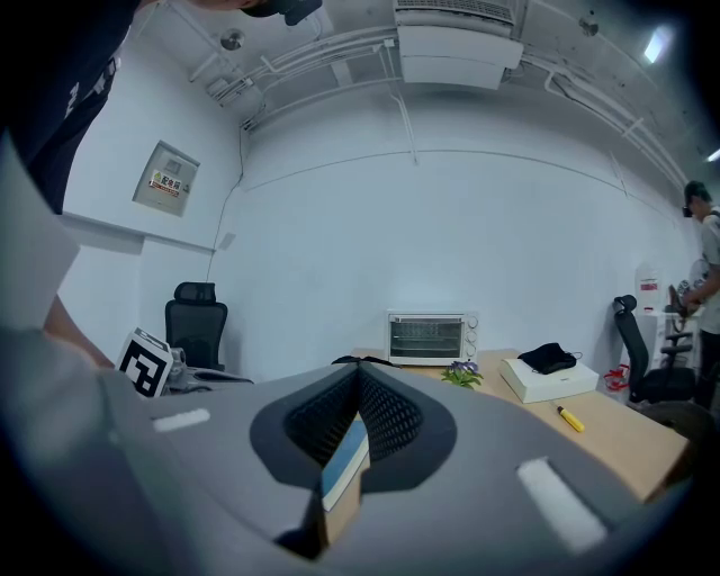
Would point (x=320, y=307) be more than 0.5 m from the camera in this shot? Yes
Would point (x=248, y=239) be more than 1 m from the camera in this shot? Yes
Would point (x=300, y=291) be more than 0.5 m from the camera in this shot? Yes
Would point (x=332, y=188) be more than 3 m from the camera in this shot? No
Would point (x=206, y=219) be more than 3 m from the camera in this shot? No
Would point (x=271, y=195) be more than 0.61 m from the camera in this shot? Yes
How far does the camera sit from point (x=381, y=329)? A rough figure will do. Looks like 1.00 m.
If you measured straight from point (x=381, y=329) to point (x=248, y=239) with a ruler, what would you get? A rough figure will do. Straight line: 1.35 m.
